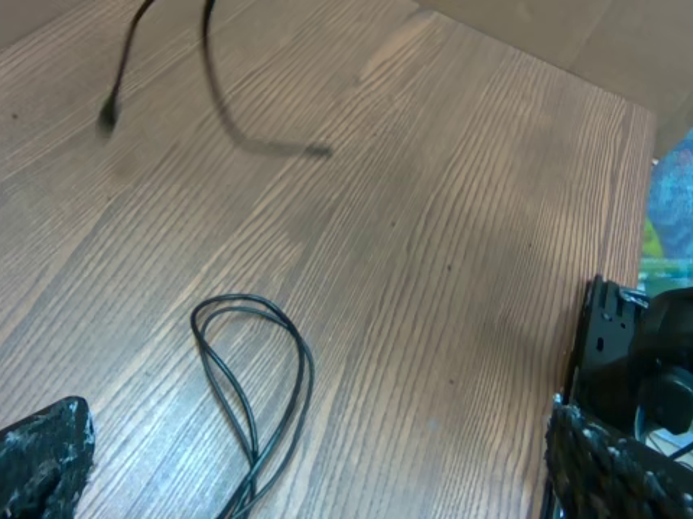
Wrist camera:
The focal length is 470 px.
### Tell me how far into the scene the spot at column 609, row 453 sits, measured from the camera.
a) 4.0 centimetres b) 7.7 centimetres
b

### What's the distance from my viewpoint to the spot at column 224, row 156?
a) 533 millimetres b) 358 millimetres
a

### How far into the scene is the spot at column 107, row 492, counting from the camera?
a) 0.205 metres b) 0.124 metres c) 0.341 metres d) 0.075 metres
c

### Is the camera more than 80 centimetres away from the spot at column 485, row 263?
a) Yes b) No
b

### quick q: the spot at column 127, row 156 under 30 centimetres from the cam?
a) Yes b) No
b

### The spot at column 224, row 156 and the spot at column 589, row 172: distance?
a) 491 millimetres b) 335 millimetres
a

